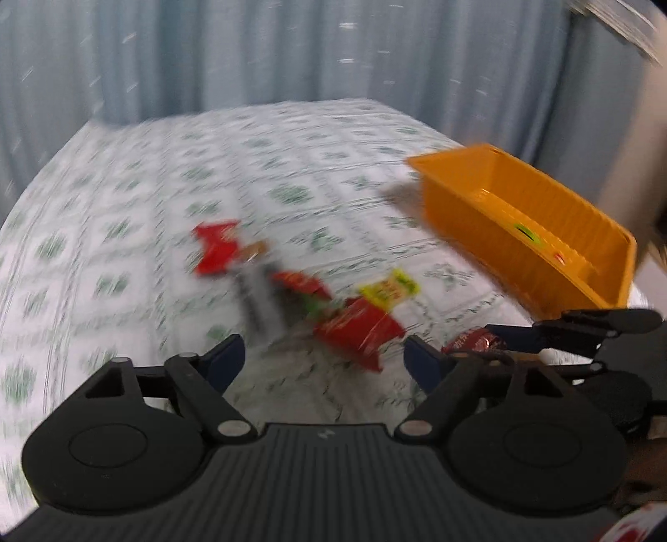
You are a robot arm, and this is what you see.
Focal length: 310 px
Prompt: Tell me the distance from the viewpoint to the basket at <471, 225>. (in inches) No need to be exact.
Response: about 11 in

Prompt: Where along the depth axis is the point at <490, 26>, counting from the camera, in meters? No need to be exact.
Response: about 0.79 m

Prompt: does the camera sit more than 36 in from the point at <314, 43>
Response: no

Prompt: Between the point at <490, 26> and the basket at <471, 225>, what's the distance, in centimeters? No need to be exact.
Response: about 111 cm

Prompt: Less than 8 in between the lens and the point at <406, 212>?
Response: no

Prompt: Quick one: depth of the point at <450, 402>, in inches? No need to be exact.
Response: about 3 in

